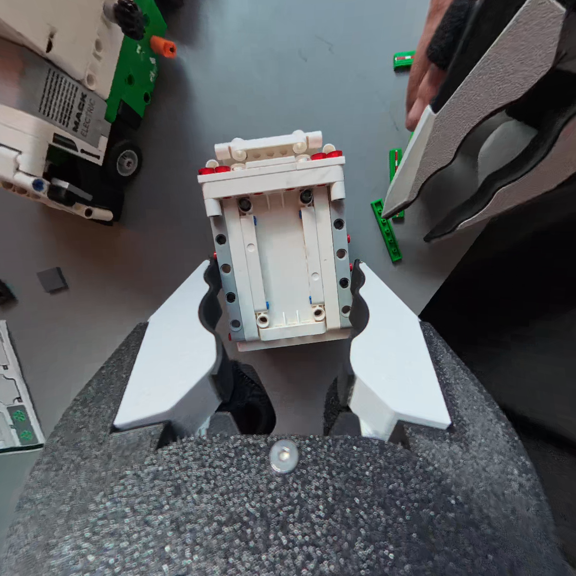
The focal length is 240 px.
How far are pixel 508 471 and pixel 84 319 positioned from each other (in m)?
0.255

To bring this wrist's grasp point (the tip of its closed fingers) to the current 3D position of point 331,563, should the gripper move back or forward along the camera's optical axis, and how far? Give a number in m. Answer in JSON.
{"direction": "back", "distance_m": 0.115}

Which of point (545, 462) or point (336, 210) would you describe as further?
point (545, 462)

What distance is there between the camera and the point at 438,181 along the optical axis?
0.592ft

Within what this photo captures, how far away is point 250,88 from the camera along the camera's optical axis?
0.170 metres

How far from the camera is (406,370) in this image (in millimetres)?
72

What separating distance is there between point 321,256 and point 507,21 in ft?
0.363

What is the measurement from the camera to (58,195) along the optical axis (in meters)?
0.118

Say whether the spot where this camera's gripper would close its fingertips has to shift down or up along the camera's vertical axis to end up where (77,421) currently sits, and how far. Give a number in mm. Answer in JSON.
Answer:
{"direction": "down", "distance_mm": 47}

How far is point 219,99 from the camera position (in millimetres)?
171

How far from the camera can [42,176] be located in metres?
0.121

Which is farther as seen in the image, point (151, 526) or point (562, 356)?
point (562, 356)

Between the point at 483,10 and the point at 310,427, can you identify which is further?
the point at 310,427

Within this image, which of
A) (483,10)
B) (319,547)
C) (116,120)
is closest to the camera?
(319,547)

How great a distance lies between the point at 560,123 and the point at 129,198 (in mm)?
249

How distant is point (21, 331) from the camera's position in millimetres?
196

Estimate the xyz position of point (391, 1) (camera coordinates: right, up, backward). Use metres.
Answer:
(0.069, 0.192, -0.162)

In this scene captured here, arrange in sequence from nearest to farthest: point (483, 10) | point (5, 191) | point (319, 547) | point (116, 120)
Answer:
1. point (319, 547)
2. point (483, 10)
3. point (116, 120)
4. point (5, 191)

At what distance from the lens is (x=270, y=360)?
7.94 inches

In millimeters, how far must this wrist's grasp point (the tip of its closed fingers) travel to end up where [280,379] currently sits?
105

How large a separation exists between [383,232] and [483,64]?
0.098 meters

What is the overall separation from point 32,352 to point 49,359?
0.60 inches

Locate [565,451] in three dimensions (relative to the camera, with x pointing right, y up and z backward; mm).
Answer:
(198, -117, -172)

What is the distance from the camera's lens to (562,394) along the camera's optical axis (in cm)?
17.8

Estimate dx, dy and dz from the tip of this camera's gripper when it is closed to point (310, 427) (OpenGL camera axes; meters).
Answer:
(0.020, -0.136, -0.059)

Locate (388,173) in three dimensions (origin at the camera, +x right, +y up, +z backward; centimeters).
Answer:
(7.4, 8.5, -17.9)

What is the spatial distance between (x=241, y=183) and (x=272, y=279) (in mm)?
53
